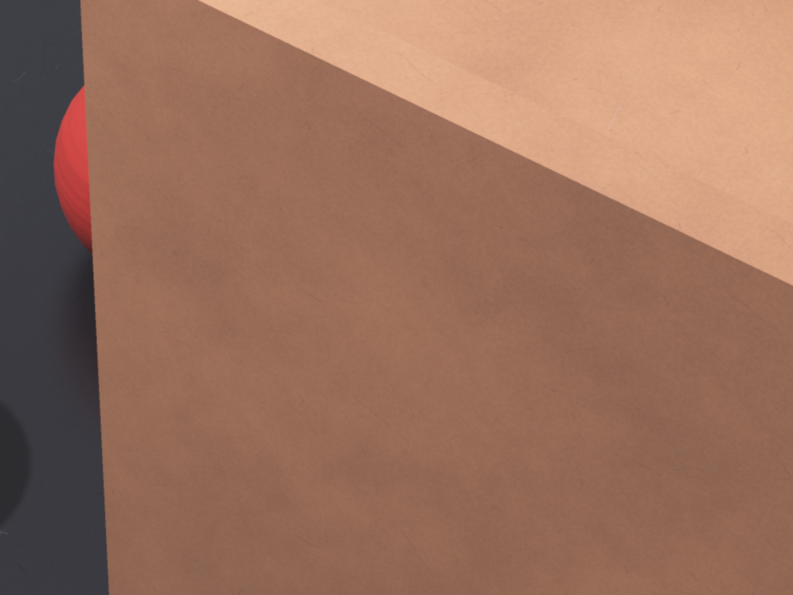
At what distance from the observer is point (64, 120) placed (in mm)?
946

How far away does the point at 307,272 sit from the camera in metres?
0.608

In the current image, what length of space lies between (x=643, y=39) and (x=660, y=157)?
0.104 ft

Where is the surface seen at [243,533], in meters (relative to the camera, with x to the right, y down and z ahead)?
(-0.034, 0.052, 0.681)

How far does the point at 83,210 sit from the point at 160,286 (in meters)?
0.298

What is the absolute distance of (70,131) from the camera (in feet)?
3.076

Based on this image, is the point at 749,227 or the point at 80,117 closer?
the point at 749,227

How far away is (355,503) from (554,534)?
0.053 meters

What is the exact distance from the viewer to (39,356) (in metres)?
0.947

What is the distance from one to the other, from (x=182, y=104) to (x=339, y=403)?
7.3 cm

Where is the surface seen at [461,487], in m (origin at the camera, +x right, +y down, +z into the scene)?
(0.013, 0.039, 0.623)

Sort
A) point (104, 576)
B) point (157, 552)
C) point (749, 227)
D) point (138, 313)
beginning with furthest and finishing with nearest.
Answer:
point (104, 576)
point (157, 552)
point (138, 313)
point (749, 227)

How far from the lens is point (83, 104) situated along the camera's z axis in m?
0.938

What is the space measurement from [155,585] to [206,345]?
94 mm

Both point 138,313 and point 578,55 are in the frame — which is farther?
point 138,313

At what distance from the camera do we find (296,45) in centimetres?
56.8

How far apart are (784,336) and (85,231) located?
17.03 inches

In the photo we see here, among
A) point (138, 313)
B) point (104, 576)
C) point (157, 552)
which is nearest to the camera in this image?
point (138, 313)

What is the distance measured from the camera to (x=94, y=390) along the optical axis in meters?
0.939

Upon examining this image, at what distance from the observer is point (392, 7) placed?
22.70 inches

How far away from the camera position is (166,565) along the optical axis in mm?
709

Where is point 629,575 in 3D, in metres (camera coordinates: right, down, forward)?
(0.046, 0.055, 0.609)
